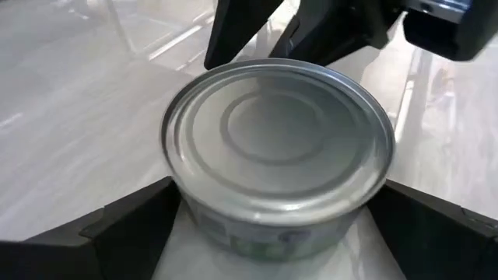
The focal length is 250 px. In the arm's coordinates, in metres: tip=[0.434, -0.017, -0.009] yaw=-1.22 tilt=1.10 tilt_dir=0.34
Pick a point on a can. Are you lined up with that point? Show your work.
Can: pixel (277, 134)
Where the gripper would land if lowered straight down: (274, 186)
Error right in the picture ≈ -0.003 m
Error up in the picture ≈ -0.001 m
Picture right, in the arm's axes = (cos(yaw), sin(yaw)) = (cos(-1.22), sin(-1.22)) = (0.344, -0.939)
Picture up, in the arm's axes = (-sin(yaw), cos(yaw)) = (0.939, 0.344)
Move = error right * picture right + error up * picture up = -0.003 * (0.344, -0.939) + (-0.001) * (0.939, 0.344) = (-0.002, 0.002) m
New position = tip + move = (0.434, -0.017) + (-0.002, 0.002) = (0.432, -0.015) m
Length of the move = sqrt((-0.002)^2 + 0.002^2) = 0.003 m
Lined up (within 0.02 m)? 0.003 < 0.02, so yes
